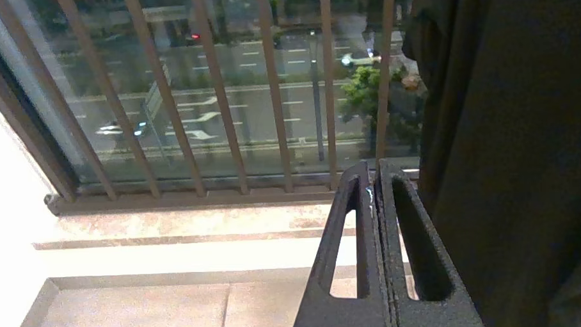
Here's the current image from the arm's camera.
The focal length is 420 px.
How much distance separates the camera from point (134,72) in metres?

About 0.98 m.

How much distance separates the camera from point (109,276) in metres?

About 1.34 m.

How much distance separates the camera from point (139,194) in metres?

About 1.23 m.

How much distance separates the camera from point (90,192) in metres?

About 1.27 m.

